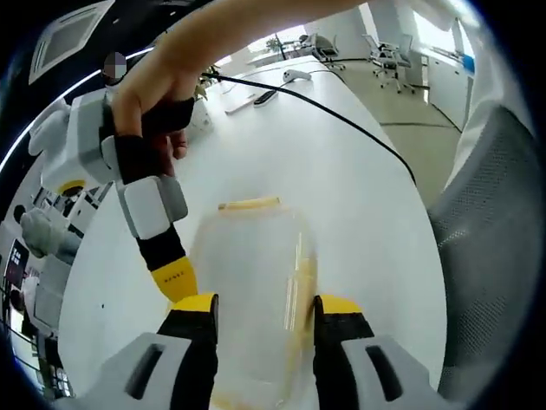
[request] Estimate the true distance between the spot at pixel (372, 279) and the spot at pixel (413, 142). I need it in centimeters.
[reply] Just about 195.4 centimeters.
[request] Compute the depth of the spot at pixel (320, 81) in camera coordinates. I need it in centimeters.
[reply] 58.5 centimeters from the camera.
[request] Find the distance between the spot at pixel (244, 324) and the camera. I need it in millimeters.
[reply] Roughly 167 millimeters.
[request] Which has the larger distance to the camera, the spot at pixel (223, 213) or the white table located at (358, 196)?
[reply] The spot at pixel (223, 213) is further.
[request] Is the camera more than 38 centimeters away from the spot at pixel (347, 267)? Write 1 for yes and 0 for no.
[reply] 0
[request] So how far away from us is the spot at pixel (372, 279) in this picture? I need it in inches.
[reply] The depth is 6.2 inches.
